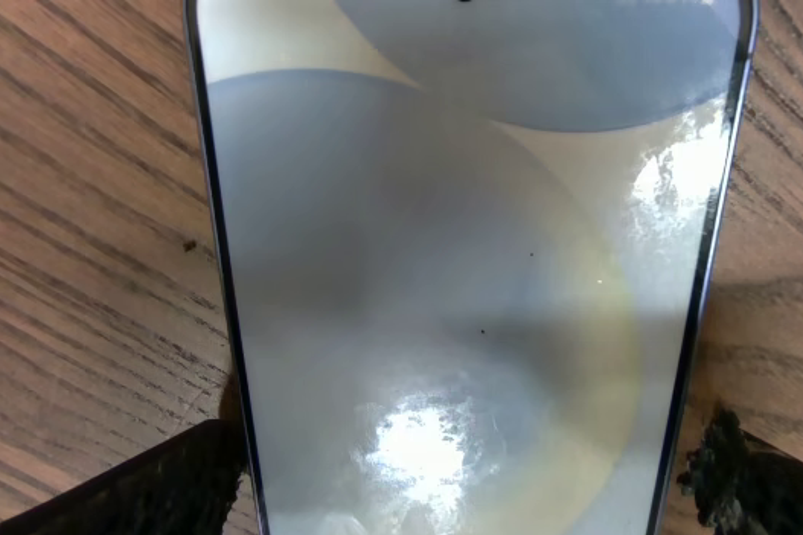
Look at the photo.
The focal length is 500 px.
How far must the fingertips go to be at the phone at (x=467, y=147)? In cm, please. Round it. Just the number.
6

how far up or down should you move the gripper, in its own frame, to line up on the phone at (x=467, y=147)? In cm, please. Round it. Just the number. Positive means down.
-6

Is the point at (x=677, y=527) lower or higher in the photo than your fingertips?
lower

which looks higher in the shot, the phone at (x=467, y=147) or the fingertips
the phone at (x=467, y=147)

